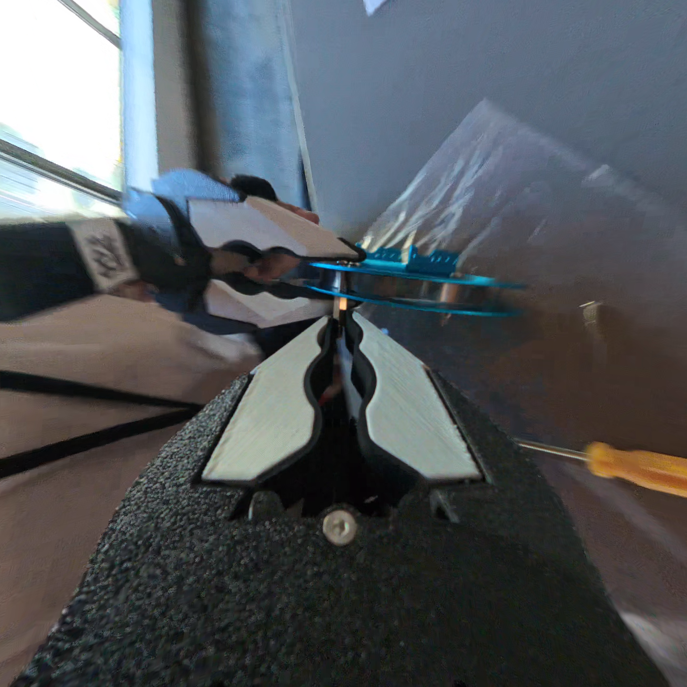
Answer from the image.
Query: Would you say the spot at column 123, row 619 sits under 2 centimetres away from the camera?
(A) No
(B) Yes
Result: (A)
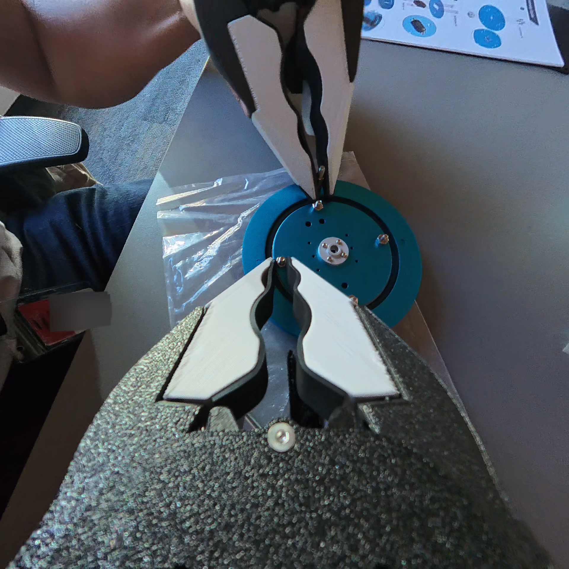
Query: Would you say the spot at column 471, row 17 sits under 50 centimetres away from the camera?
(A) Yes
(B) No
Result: (A)
